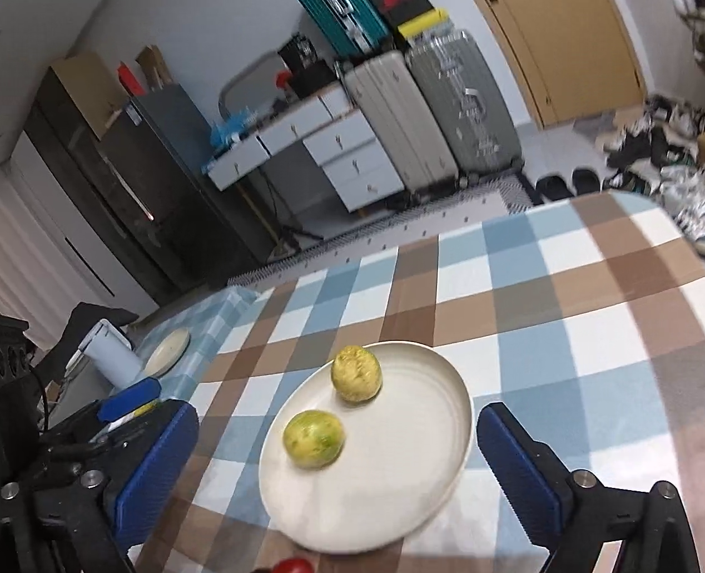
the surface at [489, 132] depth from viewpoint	1.43 meters
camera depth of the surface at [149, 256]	2.46 meters
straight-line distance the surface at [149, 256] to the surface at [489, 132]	2.58 meters
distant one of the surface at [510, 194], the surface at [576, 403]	The surface at [510, 194]
